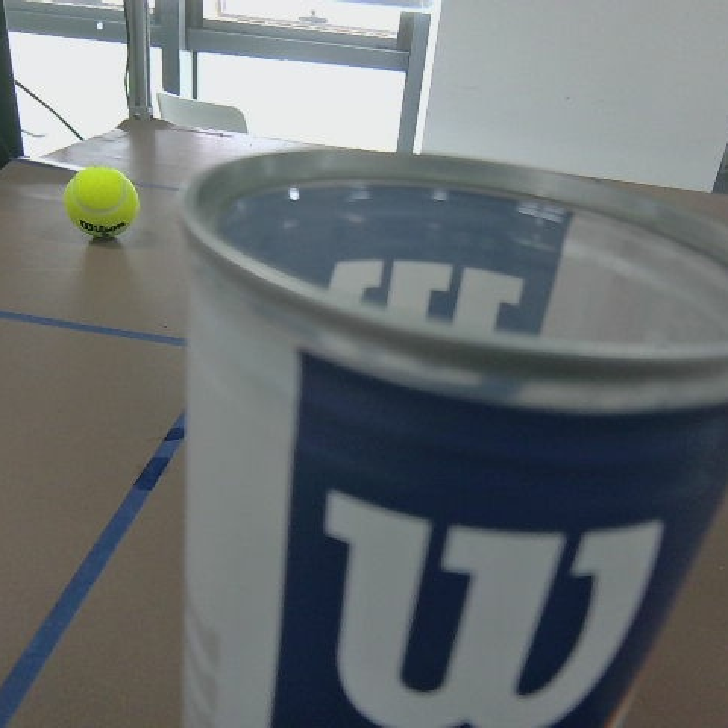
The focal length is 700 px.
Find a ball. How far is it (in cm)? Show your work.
Pixel: (99, 196)
Edge pixels: (75, 175), (126, 226)
Apparent size = sqrt((126 - 75)**2 + (226 - 175)**2) = 72 px
Actual size ~ 6.5 cm
Distance from the camera = focal length * actual size / apparent size = 700 * 6.5 / 72 = 63.2 cm
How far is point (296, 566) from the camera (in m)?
0.139
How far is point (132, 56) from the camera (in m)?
1.150
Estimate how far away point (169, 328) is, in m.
0.532
